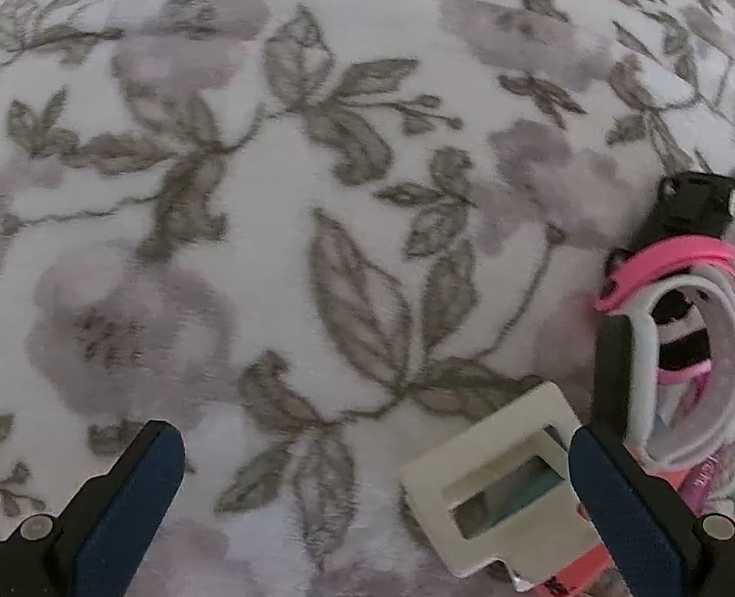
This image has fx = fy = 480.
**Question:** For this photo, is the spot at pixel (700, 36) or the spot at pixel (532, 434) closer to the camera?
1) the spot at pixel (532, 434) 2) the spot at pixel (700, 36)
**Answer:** 1)

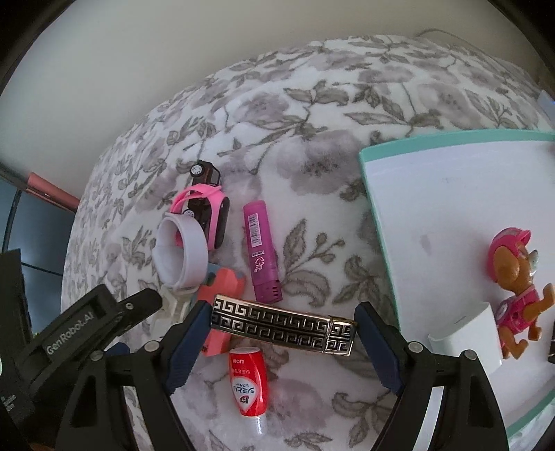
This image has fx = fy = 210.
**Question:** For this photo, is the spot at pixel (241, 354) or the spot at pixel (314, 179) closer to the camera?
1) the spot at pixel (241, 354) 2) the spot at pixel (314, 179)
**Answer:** 1)

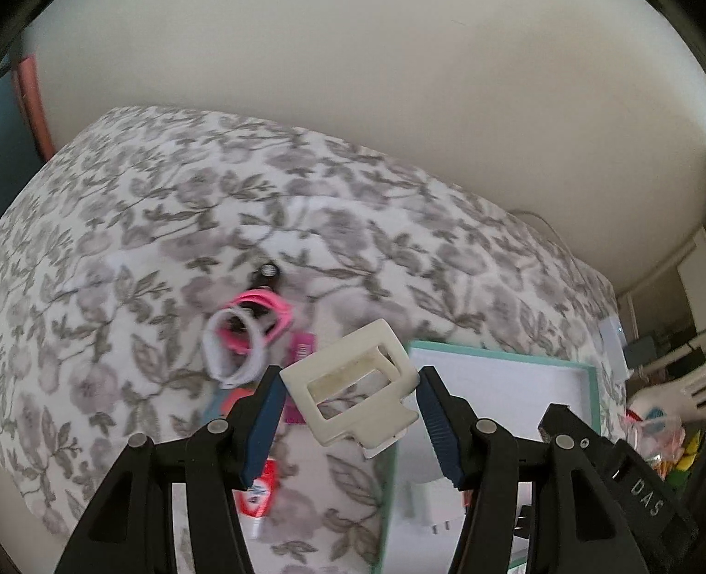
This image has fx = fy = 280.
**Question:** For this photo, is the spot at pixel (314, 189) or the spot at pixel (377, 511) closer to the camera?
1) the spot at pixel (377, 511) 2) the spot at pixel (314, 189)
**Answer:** 1)

